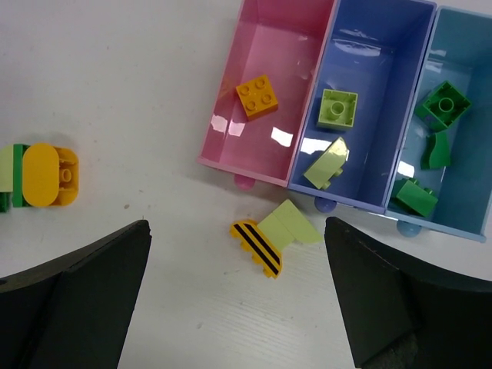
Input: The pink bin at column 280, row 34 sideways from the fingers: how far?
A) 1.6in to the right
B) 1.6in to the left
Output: A)
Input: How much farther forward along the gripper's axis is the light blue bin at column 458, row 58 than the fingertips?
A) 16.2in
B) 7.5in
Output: B)
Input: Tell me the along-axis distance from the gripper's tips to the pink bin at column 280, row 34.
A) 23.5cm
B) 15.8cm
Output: A)
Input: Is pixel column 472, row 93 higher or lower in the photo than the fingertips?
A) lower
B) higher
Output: B)
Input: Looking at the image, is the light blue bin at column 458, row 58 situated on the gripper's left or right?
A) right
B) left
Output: A)
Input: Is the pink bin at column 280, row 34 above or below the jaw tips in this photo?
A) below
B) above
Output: B)
